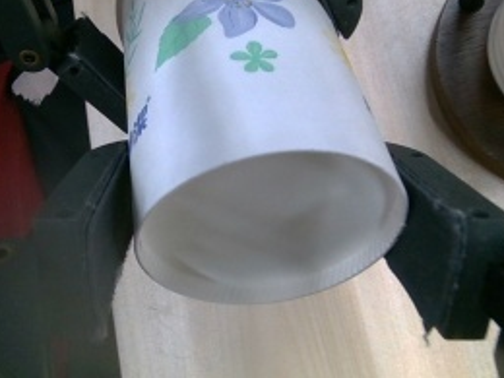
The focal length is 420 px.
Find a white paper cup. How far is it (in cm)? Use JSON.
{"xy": [272, 198], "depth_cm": 6.7}
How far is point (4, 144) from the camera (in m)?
0.281
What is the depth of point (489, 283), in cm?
6.4
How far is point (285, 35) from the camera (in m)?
0.074
